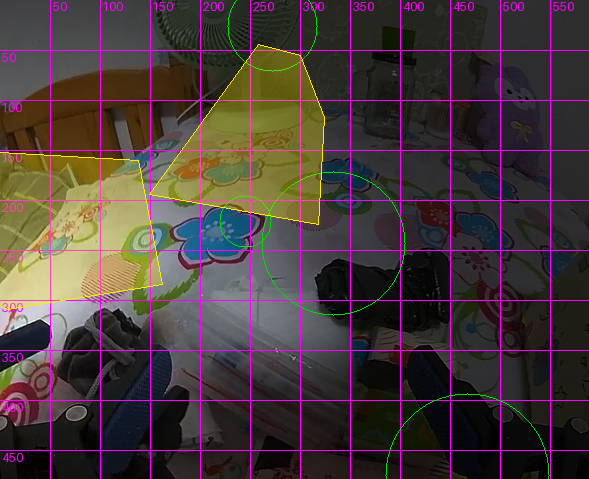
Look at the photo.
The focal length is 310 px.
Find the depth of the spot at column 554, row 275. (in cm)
~23.9 centimetres.
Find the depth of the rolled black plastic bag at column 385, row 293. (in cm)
~17.1 centimetres.
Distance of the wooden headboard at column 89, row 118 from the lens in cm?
~67.6 centimetres.
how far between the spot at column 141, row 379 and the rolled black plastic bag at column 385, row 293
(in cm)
~13.4 centimetres.
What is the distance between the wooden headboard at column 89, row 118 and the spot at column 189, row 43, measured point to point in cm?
~52.3 centimetres.
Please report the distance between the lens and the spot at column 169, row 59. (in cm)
~54.8 centimetres.
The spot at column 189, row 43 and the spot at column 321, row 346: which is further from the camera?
The spot at column 189, row 43.
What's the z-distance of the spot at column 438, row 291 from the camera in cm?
~18.6 centimetres.
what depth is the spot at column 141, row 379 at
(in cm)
~8.2 centimetres.
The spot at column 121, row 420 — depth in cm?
~6.6 centimetres.
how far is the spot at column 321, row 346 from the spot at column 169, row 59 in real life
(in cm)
~65.1 centimetres.
